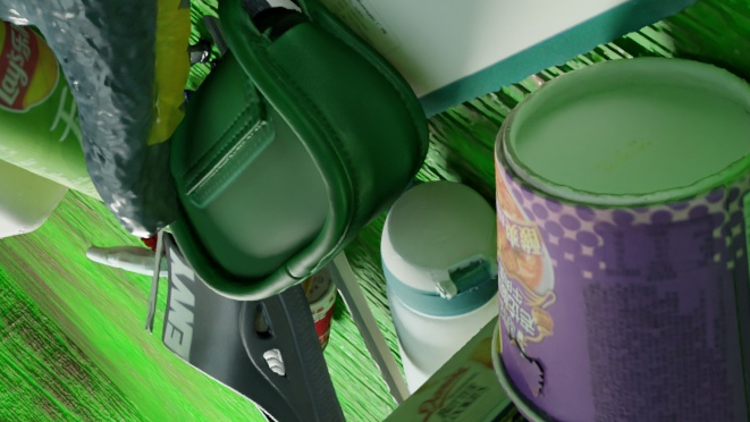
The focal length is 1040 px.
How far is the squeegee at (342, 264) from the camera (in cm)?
65.5
